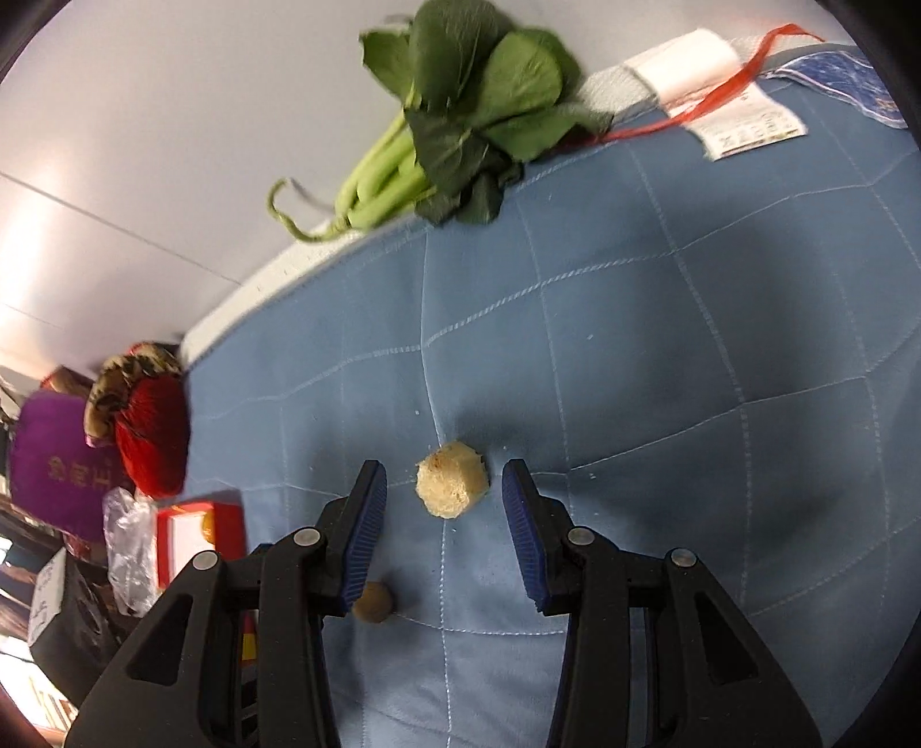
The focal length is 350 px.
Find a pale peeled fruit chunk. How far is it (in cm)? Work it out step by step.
Location: (452, 487)
Edges: (433, 453), (471, 507)
Apparent span = sqrt((471 - 433)^2 + (507 - 453)^2) = 66 px
Physical span: about 2.7 cm
Distance from the camera = focal length * physical span / apparent span = 350 * 2.7 / 66 = 14.3 cm
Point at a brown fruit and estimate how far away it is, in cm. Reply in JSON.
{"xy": [373, 602], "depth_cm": 15.3}
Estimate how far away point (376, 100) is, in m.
0.175
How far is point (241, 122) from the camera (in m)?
0.169
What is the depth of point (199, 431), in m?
0.340
